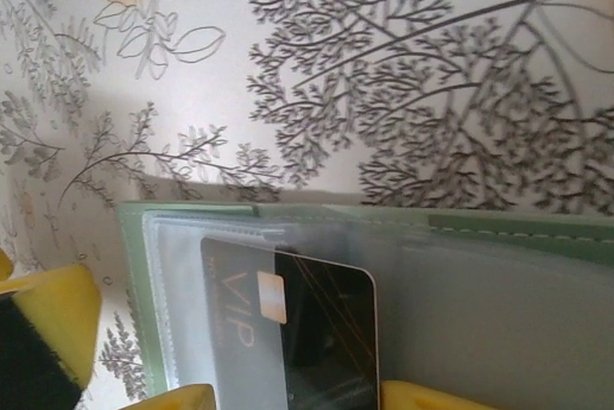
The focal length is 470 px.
To slide the wallet located at (525, 287) toward the black card located at (311, 322), which way should I push it, right or left, from the camera's view?
left
If the wallet located at (525, 287) were pushed toward the right edge of the photo, would it get horizontally farther from the black card located at (311, 322)?
yes
